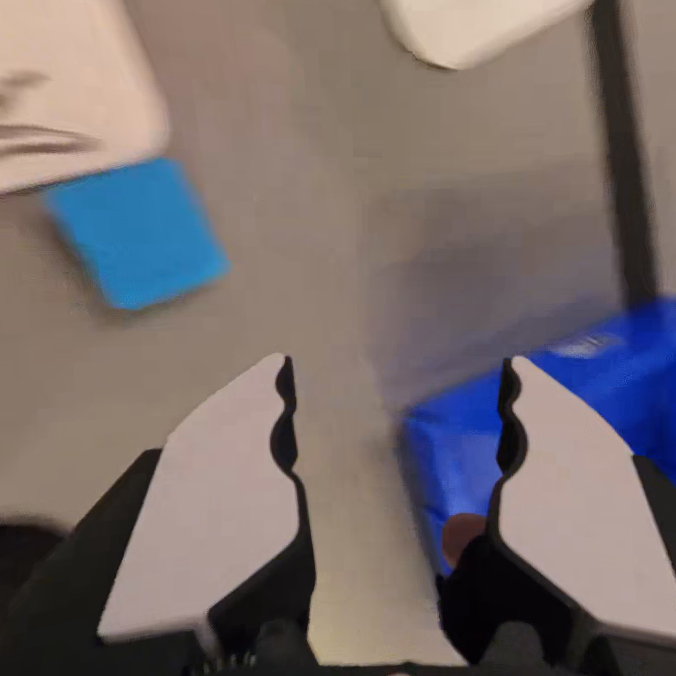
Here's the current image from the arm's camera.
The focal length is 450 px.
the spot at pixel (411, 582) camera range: 29.3 centimeters
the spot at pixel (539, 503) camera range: 7.2 centimeters
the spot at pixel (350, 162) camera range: 26.3 centimeters
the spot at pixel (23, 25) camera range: 21.2 centimeters
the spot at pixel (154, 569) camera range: 6.8 centimeters
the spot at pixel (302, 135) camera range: 25.3 centimeters
